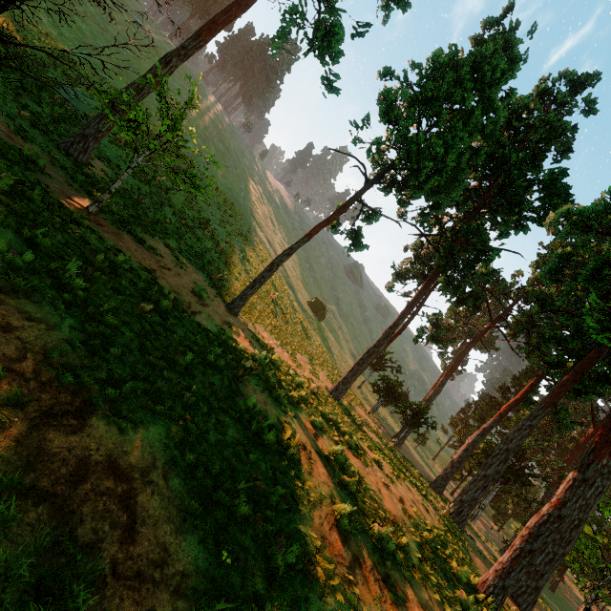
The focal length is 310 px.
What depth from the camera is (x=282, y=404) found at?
31.6 feet

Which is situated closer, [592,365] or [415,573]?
[415,573]

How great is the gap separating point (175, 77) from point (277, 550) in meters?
61.9

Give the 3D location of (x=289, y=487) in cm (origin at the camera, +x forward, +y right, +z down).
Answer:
(636, -33, 379)

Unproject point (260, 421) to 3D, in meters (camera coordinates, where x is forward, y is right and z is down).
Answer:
(7.27, -1.08, 2.76)

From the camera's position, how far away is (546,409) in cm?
1942

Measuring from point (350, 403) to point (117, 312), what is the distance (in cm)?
2584

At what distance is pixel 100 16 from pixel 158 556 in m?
54.7

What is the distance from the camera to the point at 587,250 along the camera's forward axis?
1285 centimetres

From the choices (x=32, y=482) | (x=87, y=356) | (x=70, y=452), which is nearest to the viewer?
(x=32, y=482)

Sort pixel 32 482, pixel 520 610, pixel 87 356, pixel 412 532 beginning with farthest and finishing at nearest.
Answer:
pixel 520 610 > pixel 412 532 > pixel 87 356 > pixel 32 482

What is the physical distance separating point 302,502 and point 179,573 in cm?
327

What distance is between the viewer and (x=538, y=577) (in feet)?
50.4

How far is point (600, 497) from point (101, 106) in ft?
129

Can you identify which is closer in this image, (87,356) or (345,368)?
(87,356)

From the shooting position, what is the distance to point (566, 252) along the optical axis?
14.6 m

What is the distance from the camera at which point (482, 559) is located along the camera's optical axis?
16812 mm

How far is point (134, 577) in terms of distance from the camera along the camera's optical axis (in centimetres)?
314

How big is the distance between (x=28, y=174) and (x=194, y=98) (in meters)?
5.32

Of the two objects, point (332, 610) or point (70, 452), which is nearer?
point (70, 452)

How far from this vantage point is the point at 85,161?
13734 mm

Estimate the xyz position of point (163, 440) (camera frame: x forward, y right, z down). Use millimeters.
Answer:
(4652, -2159, 2057)

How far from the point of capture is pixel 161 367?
609cm
